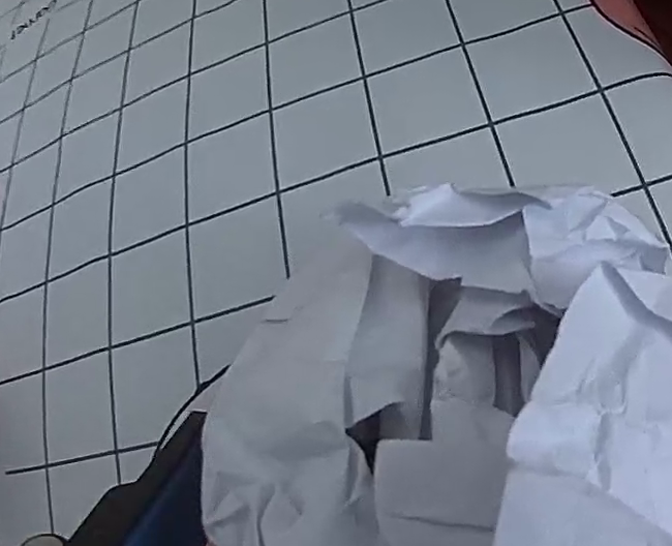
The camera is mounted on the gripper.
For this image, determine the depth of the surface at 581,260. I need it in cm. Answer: Around 7.6 cm
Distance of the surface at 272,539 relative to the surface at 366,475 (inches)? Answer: Around 0.6 in
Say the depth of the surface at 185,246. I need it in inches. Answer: Around 6.9 in
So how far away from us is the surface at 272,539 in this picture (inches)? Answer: Around 2.9 in
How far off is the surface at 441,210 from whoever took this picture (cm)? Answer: Around 8.5 cm
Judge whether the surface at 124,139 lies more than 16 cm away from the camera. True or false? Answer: True
